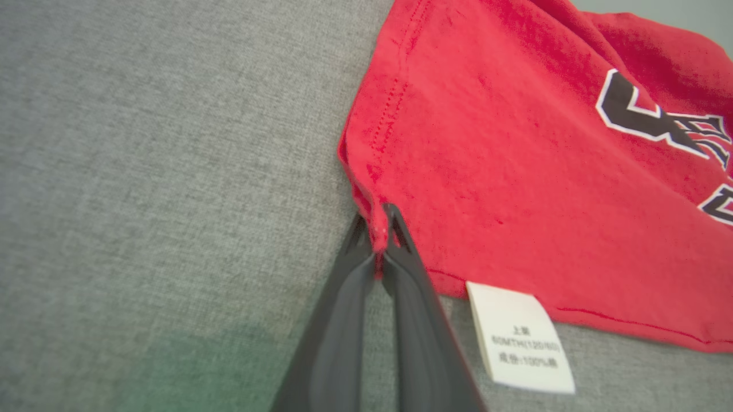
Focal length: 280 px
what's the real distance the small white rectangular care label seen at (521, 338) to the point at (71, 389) ~125 mm
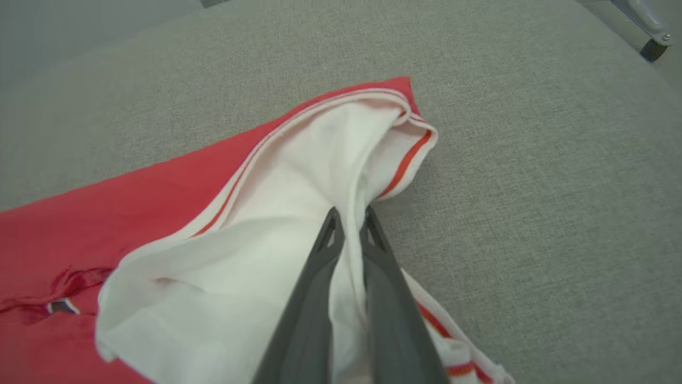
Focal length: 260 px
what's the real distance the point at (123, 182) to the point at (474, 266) ~232 mm
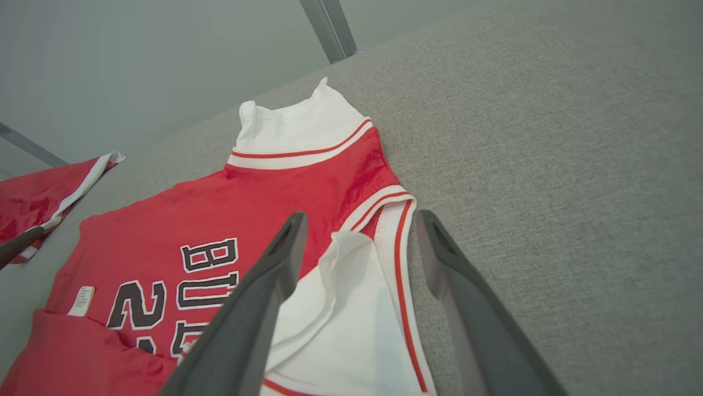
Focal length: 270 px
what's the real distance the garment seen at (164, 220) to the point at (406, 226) ~265 mm
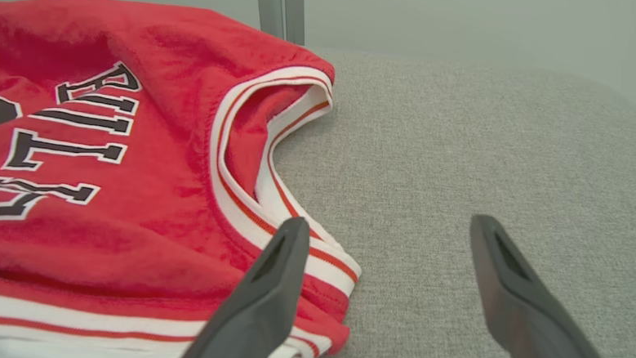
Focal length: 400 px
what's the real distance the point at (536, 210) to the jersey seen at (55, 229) ~250 mm
